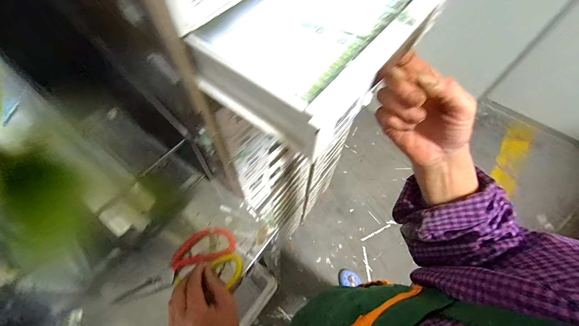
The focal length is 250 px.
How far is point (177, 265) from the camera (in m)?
0.378
